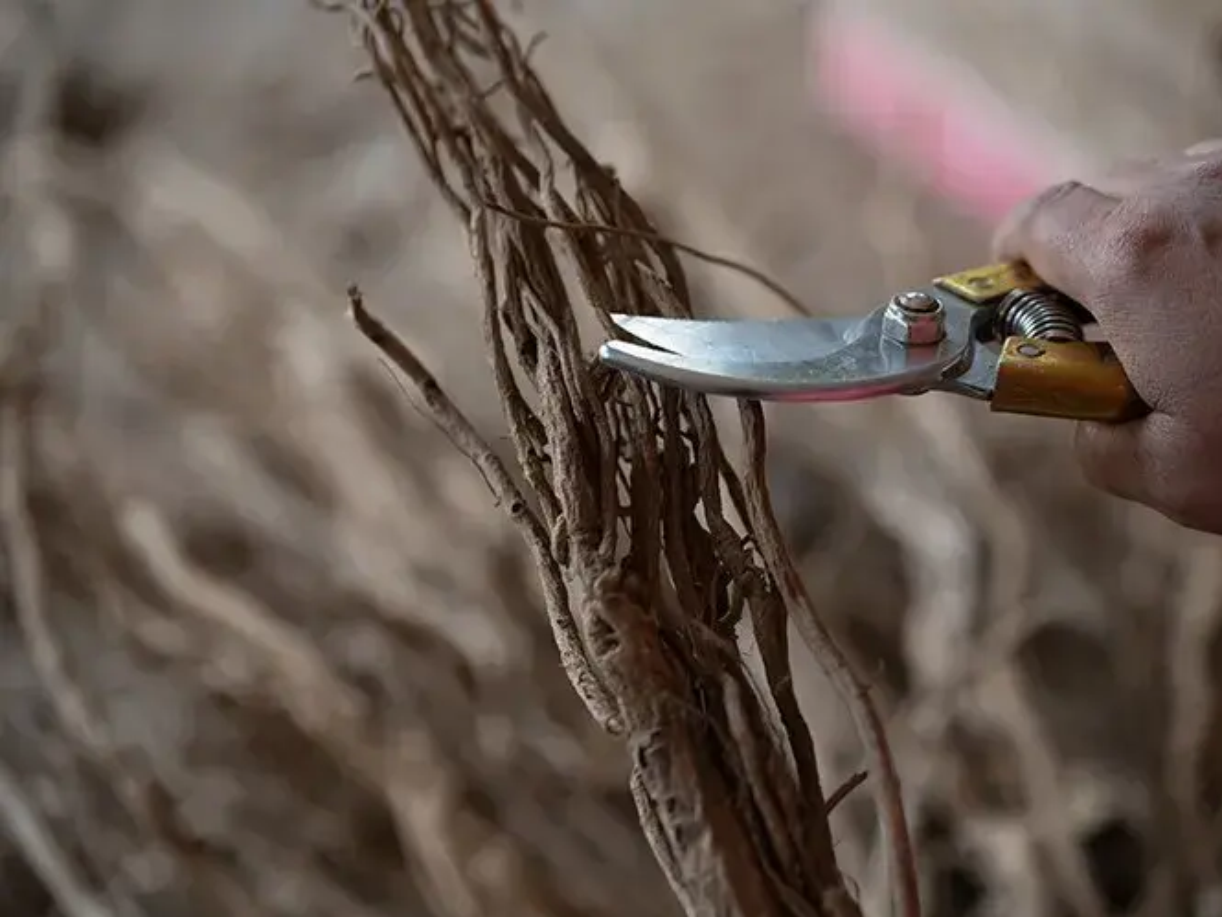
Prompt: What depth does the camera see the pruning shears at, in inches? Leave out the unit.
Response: 22.1

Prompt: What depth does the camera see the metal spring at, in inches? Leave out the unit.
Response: 22.9

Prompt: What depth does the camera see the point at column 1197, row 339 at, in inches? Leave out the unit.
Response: 21.6

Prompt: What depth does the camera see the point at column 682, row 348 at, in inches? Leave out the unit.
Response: 21.2

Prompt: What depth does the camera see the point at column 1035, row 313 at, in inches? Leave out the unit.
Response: 23.0

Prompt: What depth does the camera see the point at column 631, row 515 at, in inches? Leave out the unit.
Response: 20.5

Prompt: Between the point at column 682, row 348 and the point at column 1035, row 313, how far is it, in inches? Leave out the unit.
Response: 3.7

